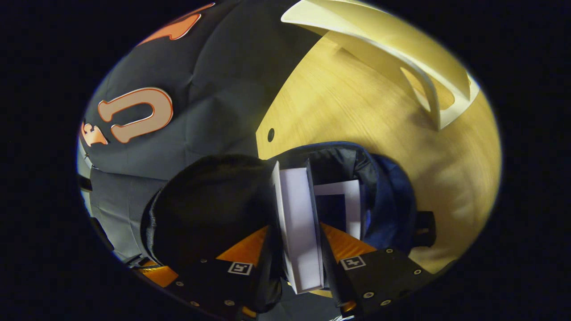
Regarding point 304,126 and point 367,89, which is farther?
point 304,126

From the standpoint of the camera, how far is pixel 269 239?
109 mm

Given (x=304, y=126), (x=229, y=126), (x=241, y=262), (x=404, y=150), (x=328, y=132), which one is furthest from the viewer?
(x=229, y=126)

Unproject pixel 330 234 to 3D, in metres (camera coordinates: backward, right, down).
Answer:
(-0.103, 0.037, 0.068)

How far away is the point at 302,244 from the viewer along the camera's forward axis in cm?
10.6

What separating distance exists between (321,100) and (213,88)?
0.336 m

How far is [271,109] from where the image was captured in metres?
0.527

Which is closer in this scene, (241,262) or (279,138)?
(241,262)

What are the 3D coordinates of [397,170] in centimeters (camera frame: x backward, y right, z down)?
(-13.7, 13.6, 0.9)

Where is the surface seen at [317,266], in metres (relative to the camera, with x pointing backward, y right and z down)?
(-0.097, 0.029, 0.107)

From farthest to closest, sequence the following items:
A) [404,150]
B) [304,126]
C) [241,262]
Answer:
[304,126] > [404,150] > [241,262]

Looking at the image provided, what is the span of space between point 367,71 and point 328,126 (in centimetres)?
15.4

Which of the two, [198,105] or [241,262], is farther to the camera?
[198,105]

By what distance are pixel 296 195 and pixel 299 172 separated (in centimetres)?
2.3

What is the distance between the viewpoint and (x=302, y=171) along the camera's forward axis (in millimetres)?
129

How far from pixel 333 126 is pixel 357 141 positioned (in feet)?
0.217

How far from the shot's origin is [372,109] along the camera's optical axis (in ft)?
0.593

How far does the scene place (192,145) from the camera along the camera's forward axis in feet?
1.688

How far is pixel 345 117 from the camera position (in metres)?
0.231

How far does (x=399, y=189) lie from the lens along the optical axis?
131 mm

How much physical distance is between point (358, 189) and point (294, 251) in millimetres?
116

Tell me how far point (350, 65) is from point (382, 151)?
8.36 inches

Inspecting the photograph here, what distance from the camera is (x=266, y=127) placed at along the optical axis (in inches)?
21.70
